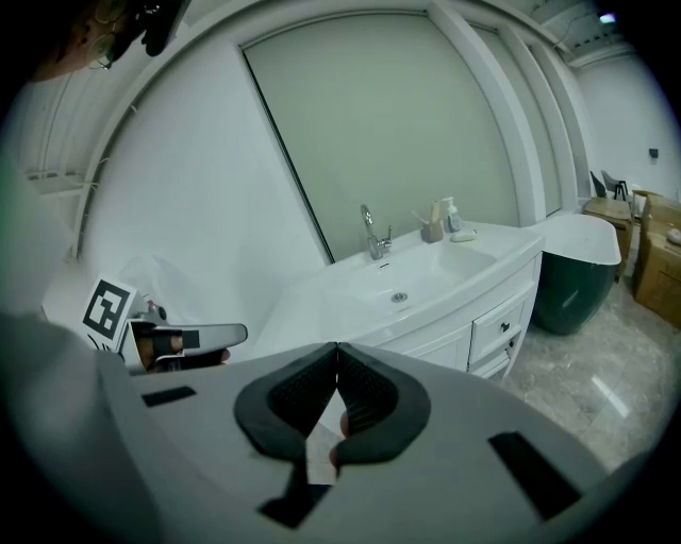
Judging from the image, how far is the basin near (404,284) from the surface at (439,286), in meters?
0.156

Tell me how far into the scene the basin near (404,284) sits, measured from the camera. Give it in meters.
0.699

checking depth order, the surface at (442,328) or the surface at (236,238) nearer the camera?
surface at (442,328)

